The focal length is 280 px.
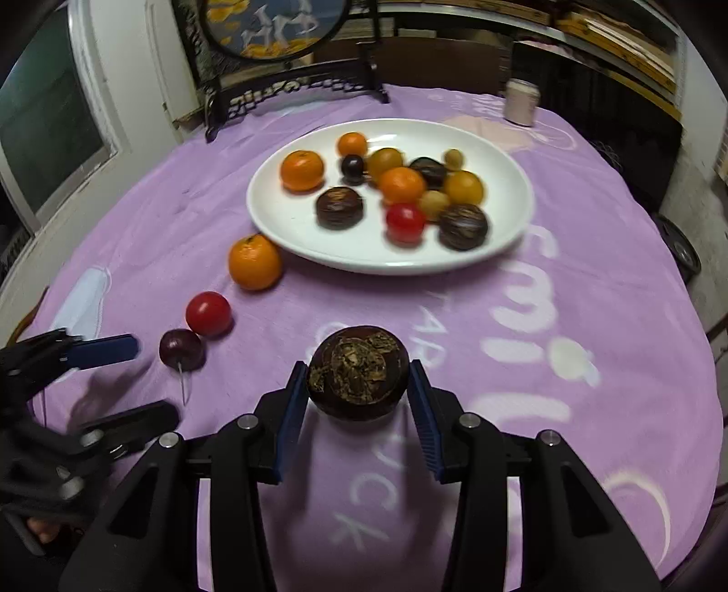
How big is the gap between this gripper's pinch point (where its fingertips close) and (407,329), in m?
0.052

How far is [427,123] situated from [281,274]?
25.6 cm

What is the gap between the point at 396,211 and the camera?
189 mm

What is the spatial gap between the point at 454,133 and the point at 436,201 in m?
0.150

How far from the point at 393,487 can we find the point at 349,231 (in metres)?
0.180

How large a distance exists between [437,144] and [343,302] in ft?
0.765

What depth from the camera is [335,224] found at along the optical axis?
0.219 metres

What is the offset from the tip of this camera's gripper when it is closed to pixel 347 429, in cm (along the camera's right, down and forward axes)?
(-0.8, 3.3, 0.7)

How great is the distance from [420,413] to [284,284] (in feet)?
0.458

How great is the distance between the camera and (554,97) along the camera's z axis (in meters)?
1.816

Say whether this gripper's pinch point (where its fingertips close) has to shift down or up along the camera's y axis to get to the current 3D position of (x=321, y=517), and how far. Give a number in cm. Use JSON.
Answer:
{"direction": "down", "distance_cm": 7.3}

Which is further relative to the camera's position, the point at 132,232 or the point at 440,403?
the point at 132,232

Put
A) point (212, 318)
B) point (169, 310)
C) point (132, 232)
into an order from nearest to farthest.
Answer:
point (212, 318) < point (169, 310) < point (132, 232)

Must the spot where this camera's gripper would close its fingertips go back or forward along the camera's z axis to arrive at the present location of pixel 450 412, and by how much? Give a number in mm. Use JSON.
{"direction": "back", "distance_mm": 45}

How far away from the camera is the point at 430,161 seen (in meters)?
0.233

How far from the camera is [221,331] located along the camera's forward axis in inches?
6.71

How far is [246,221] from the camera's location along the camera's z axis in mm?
244

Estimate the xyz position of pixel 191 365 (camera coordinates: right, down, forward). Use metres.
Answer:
(-0.111, 0.044, 0.154)

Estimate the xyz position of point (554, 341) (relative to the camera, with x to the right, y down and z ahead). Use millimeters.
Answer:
(126, 28, 149)

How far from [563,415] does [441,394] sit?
0.099m

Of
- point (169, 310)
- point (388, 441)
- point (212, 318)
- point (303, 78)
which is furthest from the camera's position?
point (303, 78)

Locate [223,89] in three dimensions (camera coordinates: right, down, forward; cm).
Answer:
(-29.7, -44.7, 42.3)

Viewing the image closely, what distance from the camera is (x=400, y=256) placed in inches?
7.73

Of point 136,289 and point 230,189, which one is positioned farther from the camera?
point 230,189

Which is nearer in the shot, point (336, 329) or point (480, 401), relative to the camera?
point (480, 401)

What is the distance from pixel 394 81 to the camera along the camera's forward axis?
0.934 m

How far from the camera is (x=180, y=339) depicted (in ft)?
0.485
